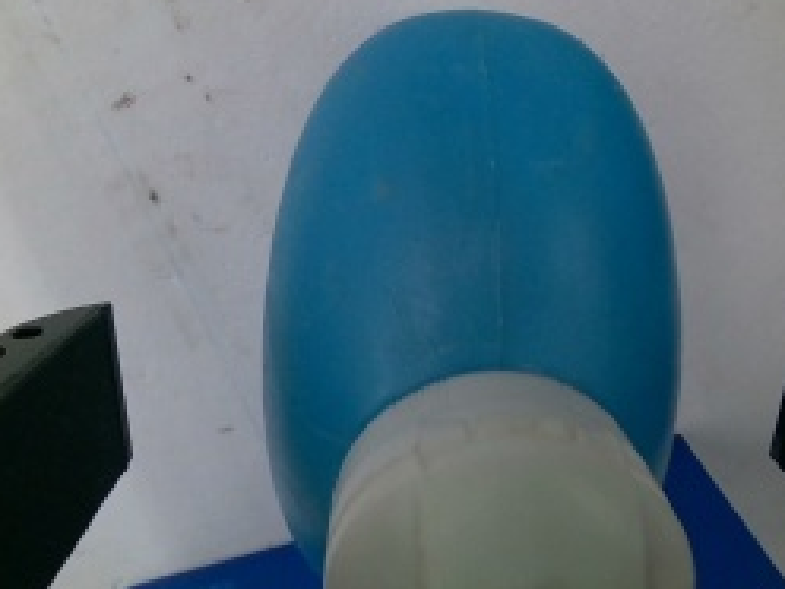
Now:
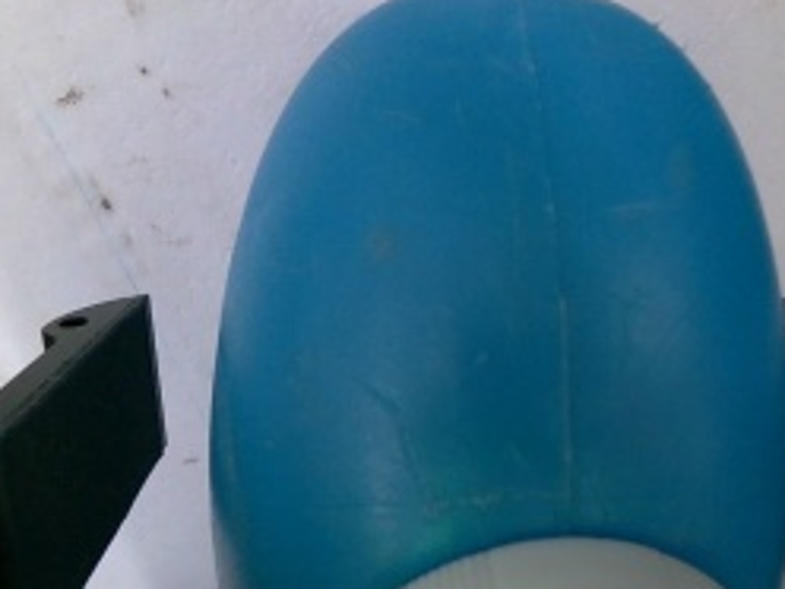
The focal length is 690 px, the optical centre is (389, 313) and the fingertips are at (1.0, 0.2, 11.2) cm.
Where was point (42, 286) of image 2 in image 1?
[96, 270]
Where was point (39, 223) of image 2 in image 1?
[95, 214]
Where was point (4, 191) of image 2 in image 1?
[65, 186]
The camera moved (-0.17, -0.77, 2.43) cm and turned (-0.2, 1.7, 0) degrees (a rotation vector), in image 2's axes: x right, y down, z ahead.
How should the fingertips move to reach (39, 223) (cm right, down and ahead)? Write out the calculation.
In image 1: (95, 214)
Lens distortion: small
Corrected for the turn = (95, 214) rotated by (0.2, -1.7, 0) degrees = (70, 210)
Disparity in x = 70 - 39 = 31 px
Pixels from centre = 70 - 389 = -319 px
Depth = (focal length * move right - pixels from centre * move ahead) / disparity = (690 * (-0.17) - (-319) * 2.43) / 31 = (-117.3 - (-775.17)) / 31 = 657.87 / 31 = 21.2 cm
Right of the camera = (x - centre x) * depth / focal length = (39 - 389) * 21.2 / 690 = -10.8 cm
Down from the camera = (y - centre y) * depth / focal length = (223 - 313) * 21.2 / 690 = -2.8 cm
From the fingertips = (right, down, depth) - fingertips = (-10.8, -2.8, 21.2) - (1.0, 0.2, 11.2) = (-11.8, -3.0, 10.0) cm
Between the fingers? no
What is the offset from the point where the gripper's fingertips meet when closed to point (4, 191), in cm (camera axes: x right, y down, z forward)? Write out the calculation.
In image 1: (65, 186)
Lens distortion: small
Corrected for the turn = (65, 186) rotated by (0.2, -1.7, 0) degrees = (39, 182)
Disparity in x = 39 - 4 = 35 px
Pixels from centre = 39 - 389 = -350 px
Depth = (focal length * move right - pixels from centre * move ahead) / disparity = (690 * (-0.17) - (-350) * 2.43) / 35 = (-117.3 - (-850.5)) / 35 = 733.2 / 35 = 20.9 cm
Right of the camera = (x - centre x) * depth / focal length = (4 - 389) * 20.9 / 690 = -11.7 cm
Down from the camera = (y - centre y) * depth / focal length = (191 - 313) * 20.9 / 690 = -3.7 cm
From the fingertips = (right, down, depth) - fingertips = (-11.7, -3.7, 20.9) - (1.0, 0.2, 11.2) = (-12.7, -3.9, 9.7) cm
Between the fingers? no
